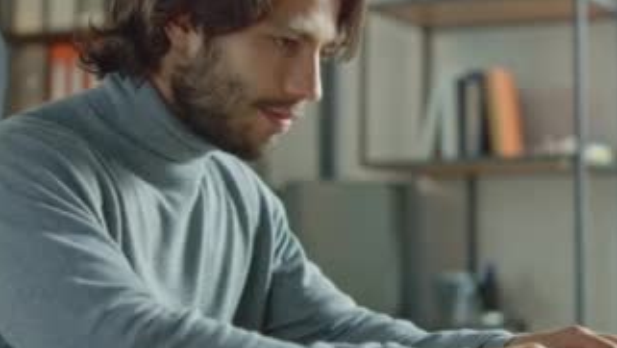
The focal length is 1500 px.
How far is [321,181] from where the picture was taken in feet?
11.5

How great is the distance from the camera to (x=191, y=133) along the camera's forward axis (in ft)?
5.24

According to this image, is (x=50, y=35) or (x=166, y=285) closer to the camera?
(x=166, y=285)

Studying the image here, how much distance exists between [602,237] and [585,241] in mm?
113

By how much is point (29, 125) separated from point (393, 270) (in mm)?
2123

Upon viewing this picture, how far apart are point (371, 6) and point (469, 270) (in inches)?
27.3

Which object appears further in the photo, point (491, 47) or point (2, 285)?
point (491, 47)

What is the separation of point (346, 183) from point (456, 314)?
395mm

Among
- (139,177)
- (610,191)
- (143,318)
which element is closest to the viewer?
(143,318)

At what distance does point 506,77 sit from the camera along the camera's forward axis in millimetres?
3496

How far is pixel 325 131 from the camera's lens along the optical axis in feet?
12.3

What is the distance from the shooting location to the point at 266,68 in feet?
5.26

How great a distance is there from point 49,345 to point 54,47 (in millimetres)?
2772

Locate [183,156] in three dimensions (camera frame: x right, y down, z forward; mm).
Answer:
(-132, -18, 1607)

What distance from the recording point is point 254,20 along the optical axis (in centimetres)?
159

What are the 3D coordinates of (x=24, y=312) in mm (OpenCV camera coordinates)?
(-242, 118, 1302)

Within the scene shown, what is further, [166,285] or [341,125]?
[341,125]

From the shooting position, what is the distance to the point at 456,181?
370cm

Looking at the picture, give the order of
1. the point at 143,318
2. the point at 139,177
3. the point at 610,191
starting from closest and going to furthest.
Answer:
the point at 143,318 < the point at 139,177 < the point at 610,191

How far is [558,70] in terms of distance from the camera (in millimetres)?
3589

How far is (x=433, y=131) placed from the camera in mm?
3526

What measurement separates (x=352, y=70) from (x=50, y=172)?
96.1 inches

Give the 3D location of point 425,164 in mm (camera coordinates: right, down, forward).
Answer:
(271, -22, 3465)
